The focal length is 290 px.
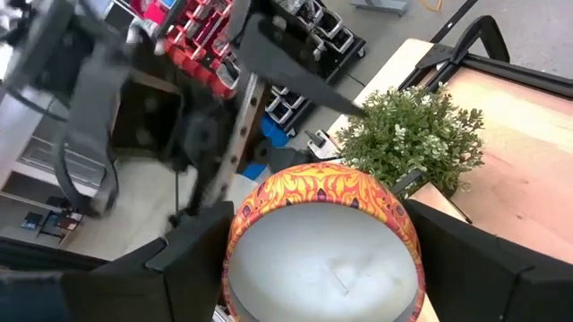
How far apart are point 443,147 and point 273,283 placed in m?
0.303

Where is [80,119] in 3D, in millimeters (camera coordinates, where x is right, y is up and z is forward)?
(-109, 23, 150)

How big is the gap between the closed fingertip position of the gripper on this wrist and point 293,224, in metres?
0.029

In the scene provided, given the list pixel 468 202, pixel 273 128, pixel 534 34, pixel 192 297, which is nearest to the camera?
pixel 192 297

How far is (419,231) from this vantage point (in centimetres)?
9.1

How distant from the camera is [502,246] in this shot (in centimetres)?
6.8

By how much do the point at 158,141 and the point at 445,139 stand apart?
33.5 centimetres

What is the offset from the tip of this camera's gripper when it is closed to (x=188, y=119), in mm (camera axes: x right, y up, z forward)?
(-72, 45, 69)

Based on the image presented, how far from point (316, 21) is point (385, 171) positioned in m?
1.876

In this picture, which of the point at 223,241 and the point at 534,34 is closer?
the point at 223,241

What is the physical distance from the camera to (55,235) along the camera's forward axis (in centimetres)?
484.7

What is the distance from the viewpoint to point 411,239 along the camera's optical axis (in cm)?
7.8

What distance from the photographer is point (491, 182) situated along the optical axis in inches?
16.94

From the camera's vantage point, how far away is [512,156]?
425 mm

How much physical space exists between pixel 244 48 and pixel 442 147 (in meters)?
0.264

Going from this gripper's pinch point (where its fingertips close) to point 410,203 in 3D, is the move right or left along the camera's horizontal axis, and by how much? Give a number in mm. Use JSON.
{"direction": "right", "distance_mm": 32}

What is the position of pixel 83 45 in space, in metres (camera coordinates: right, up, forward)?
(-0.129, 0.074, 0.181)

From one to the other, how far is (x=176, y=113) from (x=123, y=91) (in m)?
0.037

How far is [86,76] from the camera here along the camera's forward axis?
5.85 inches

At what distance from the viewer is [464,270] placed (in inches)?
2.83

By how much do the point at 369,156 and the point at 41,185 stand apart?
19.724ft

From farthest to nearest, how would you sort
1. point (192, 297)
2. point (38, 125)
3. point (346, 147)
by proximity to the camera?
point (38, 125) → point (346, 147) → point (192, 297)

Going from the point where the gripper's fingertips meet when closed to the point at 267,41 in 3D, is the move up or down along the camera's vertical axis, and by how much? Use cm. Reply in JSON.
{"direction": "up", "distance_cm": 8.5}

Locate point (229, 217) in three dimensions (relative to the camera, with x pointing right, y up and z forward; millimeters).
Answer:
(-20, -18, 97)

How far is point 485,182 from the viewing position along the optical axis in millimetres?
435

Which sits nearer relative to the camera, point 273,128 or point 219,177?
point 219,177
